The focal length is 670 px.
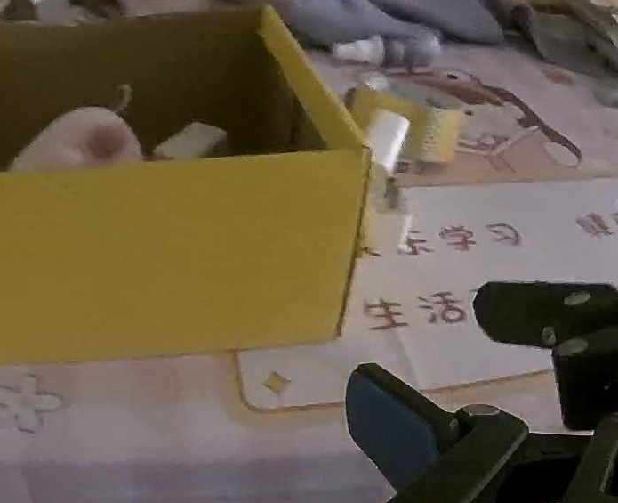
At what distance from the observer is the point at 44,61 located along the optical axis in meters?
0.422

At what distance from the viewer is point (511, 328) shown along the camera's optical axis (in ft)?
0.590

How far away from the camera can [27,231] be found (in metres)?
0.266

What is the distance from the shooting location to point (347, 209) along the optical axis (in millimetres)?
305

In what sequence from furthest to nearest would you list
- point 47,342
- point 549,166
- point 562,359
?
point 549,166, point 47,342, point 562,359

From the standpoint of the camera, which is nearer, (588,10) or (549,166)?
(549,166)

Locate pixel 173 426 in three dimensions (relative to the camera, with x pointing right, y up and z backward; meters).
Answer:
(-0.062, -0.084, -0.304)

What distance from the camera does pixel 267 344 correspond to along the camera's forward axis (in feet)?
1.148

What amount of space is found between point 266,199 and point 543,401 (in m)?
0.188

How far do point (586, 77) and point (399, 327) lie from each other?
20.29 inches

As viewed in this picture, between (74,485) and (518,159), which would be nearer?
(74,485)

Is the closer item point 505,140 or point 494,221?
point 494,221

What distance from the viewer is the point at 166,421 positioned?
0.305 m

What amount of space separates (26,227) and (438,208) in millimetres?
302

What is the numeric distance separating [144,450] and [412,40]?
53.1 centimetres

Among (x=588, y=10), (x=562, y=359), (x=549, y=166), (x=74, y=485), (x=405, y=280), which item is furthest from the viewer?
(x=588, y=10)

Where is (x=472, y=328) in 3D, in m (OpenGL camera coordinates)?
(0.097, -0.045, -0.379)

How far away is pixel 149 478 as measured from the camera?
280mm

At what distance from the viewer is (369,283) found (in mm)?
402

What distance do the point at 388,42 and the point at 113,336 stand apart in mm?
472

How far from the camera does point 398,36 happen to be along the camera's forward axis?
68.2 cm

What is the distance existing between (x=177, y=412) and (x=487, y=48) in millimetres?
621

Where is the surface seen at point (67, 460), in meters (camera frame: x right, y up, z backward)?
(-0.107, -0.098, -0.279)
